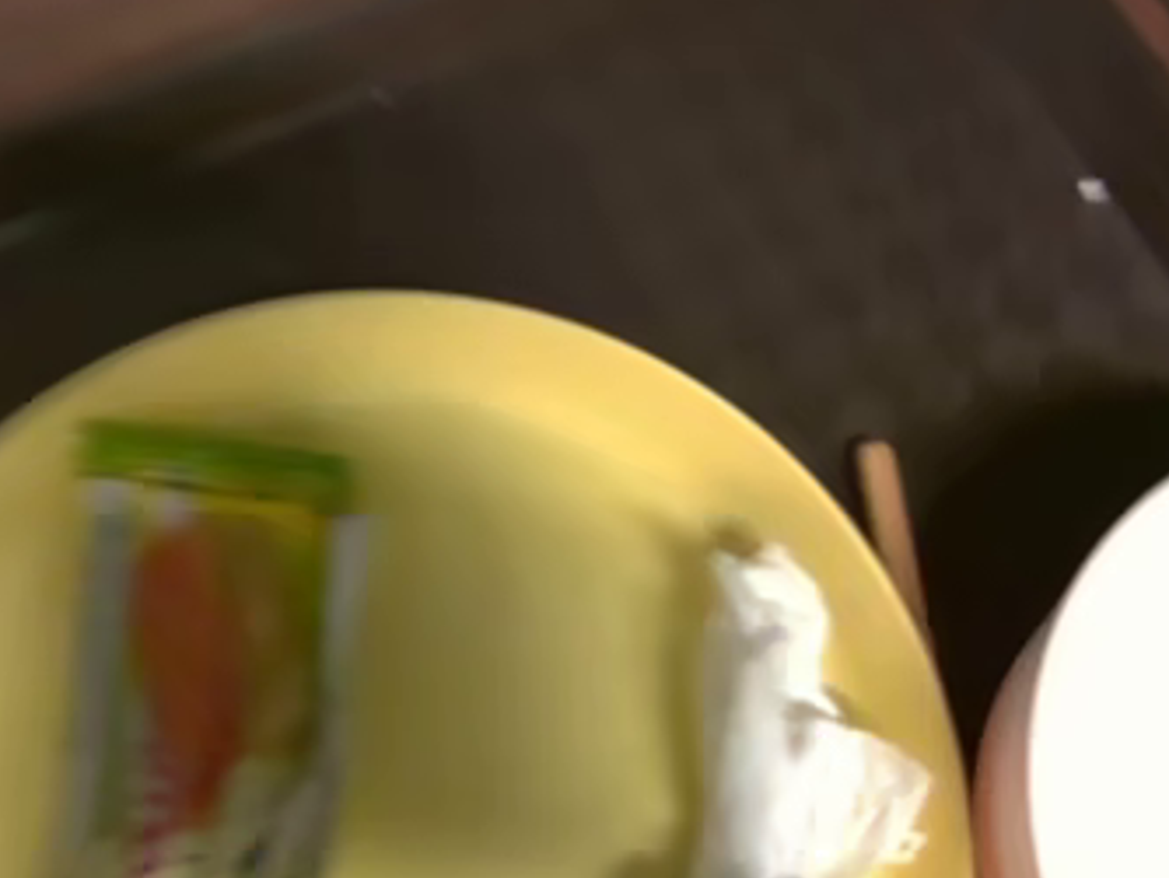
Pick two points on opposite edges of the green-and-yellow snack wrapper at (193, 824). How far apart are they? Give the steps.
True size ≈ 4.3 cm
Edges: (72, 815), (327, 834)
Apparent size = √((327 - 72)² + (834 - 815)²) = 256 px
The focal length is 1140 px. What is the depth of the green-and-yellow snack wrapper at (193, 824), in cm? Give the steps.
Distance = focal length · true size / apparent size = 1140 · 4.3 / 256 = 19.1 cm
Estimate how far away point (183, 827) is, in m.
0.18
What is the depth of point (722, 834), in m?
0.18
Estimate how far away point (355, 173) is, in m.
0.23
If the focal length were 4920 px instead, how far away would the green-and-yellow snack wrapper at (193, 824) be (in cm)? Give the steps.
Distance = focal length · true size / apparent size = 4920 · 4.3 / 256 = 82.6 cm
